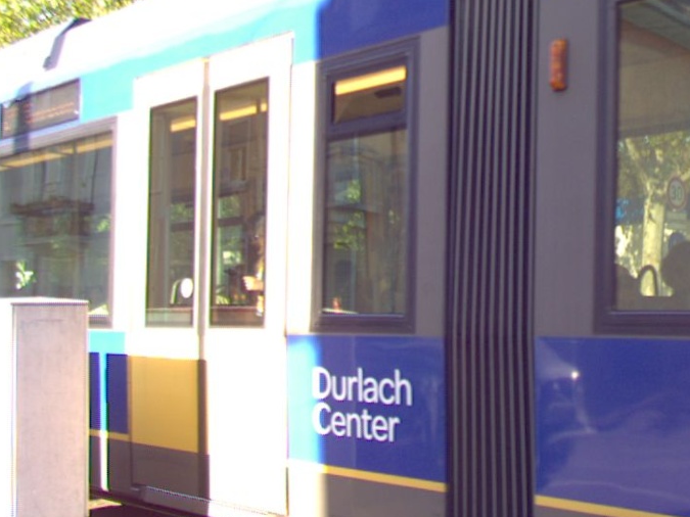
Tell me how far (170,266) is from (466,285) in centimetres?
241

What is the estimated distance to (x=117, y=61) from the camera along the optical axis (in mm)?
6492

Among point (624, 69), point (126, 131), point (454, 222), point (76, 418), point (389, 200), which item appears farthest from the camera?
point (126, 131)

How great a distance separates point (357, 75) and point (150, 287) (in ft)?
6.56

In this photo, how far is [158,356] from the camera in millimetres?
6070

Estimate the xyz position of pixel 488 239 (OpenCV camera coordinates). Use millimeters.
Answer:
(574, -73, 4040)

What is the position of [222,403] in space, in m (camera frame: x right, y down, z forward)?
(-0.62, 0.74, 5.49)

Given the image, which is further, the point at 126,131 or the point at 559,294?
the point at 126,131

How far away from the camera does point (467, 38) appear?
165 inches

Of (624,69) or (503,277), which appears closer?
(503,277)

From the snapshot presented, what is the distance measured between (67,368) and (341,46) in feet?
6.45

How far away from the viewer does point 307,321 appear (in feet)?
16.5

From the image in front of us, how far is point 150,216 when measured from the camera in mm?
6037

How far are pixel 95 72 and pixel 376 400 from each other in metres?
3.26

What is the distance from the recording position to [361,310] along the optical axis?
15.2 feet

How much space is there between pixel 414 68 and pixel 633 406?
1.81 metres

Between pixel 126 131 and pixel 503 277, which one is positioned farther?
pixel 126 131

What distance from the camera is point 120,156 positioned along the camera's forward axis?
21.5ft

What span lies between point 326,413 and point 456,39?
70.1 inches

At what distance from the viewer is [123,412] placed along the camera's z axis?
20.6 feet

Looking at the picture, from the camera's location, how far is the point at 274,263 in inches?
211

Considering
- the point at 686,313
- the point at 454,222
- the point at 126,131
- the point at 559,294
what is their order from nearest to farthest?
the point at 686,313 < the point at 559,294 < the point at 454,222 < the point at 126,131

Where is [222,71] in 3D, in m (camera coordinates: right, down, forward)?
(-0.62, -0.96, 5.57)
